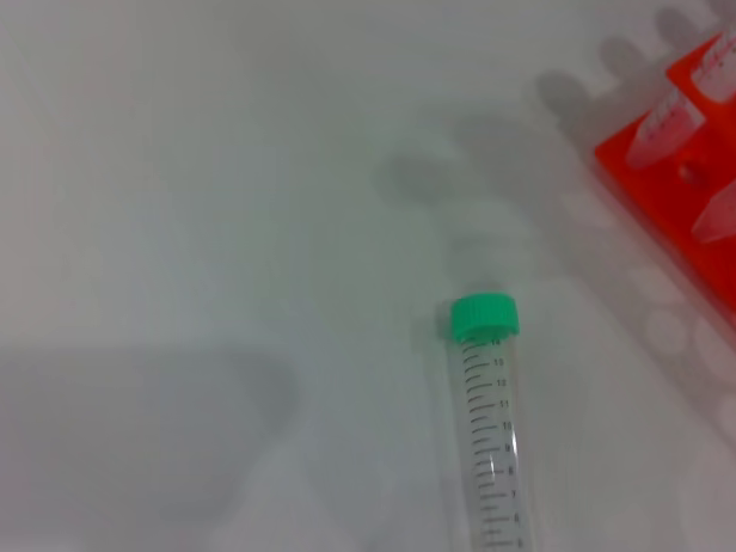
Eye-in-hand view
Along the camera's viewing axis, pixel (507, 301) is 219 millimetres out.
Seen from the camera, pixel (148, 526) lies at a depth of 191 millimetres.
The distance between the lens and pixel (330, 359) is 220 millimetres.
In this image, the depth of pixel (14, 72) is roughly 232 millimetres.
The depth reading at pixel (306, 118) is 252 millimetres.
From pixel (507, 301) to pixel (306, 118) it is 94 millimetres.
